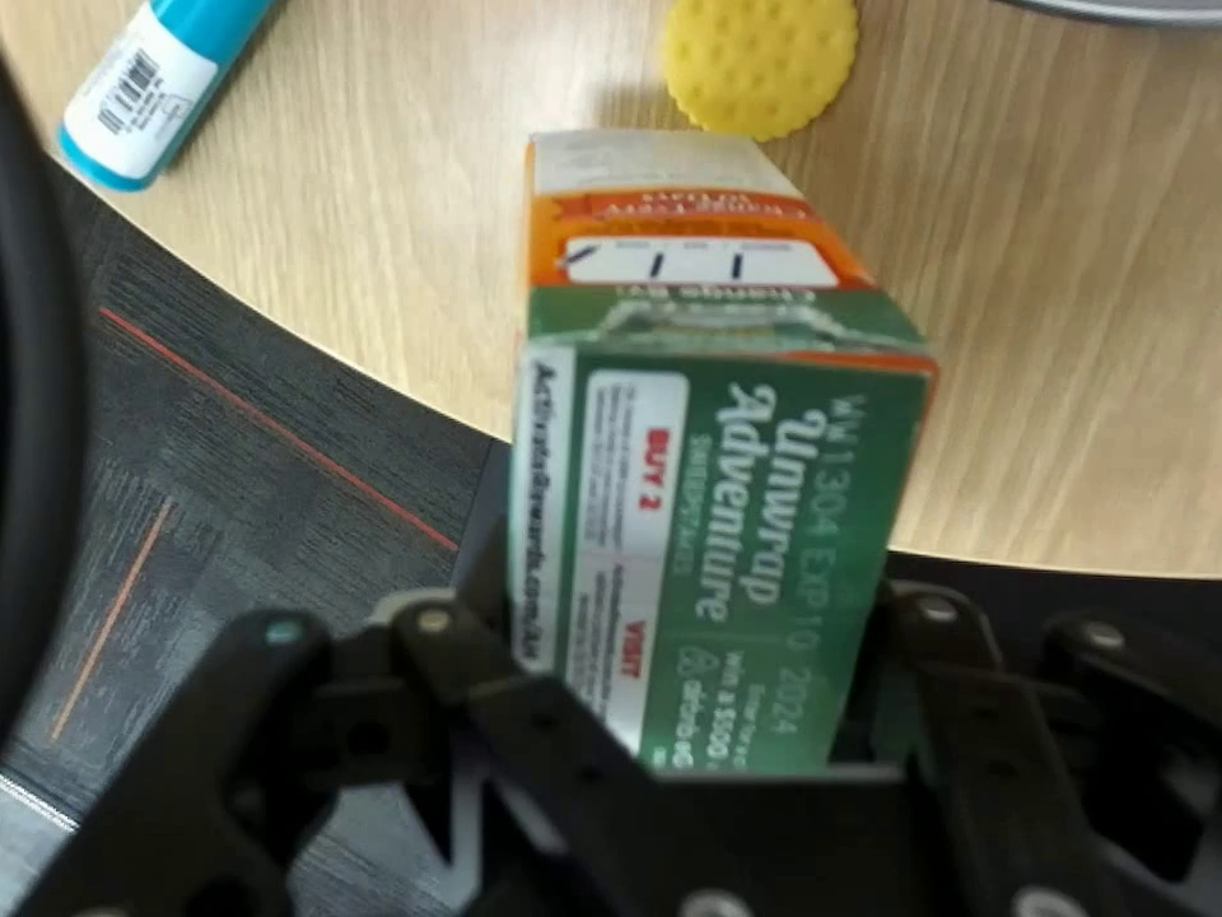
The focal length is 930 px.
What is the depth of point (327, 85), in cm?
27.0
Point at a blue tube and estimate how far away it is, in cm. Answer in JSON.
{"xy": [144, 93], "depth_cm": 25.6}
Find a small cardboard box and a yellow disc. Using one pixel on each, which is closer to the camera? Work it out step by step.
Small cardboard box: pixel (727, 367), depth ≈ 10.6 cm
Yellow disc: pixel (755, 52), depth ≈ 23.8 cm
Depths: 10.6 < 23.8
Answer: small cardboard box
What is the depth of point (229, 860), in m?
0.086
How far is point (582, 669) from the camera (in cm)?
12.9
